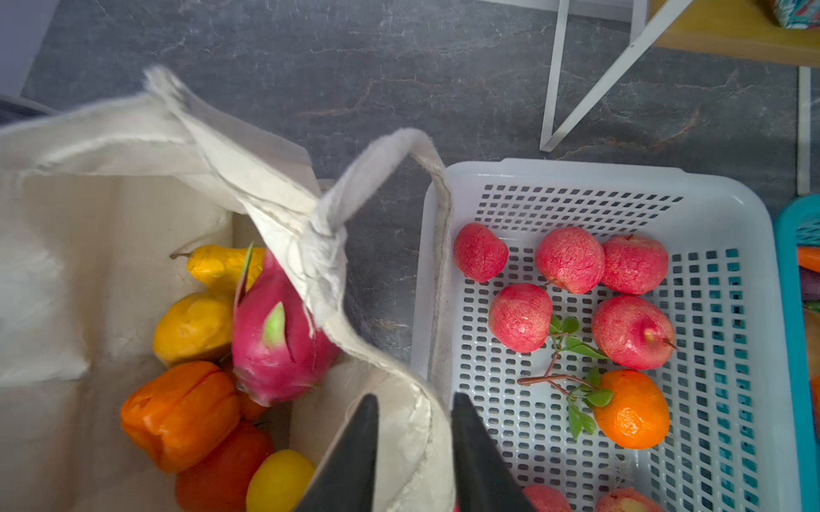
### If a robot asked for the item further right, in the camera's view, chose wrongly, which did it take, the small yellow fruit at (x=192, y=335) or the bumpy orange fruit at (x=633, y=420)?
the small yellow fruit

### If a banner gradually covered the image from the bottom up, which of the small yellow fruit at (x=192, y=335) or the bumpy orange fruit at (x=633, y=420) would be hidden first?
the bumpy orange fruit

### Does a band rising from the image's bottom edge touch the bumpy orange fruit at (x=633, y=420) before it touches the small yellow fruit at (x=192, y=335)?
yes

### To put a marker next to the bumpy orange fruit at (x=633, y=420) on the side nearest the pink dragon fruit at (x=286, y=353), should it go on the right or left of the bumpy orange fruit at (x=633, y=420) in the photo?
left

